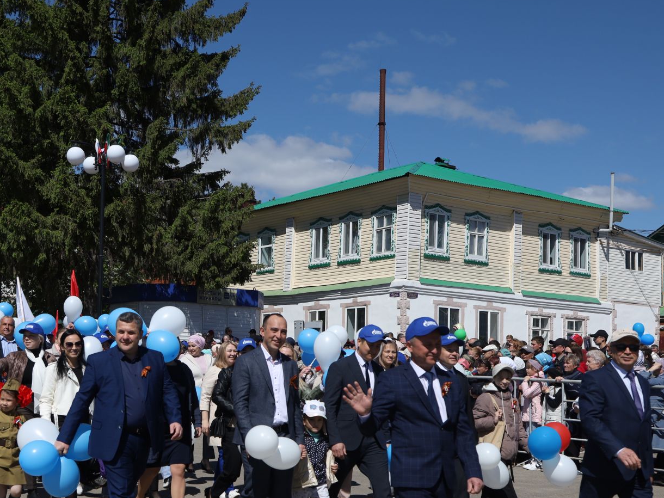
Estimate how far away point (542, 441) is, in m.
7.20
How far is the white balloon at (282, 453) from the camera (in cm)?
657.0
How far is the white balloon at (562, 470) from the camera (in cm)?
732.8
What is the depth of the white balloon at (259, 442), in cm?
648.8
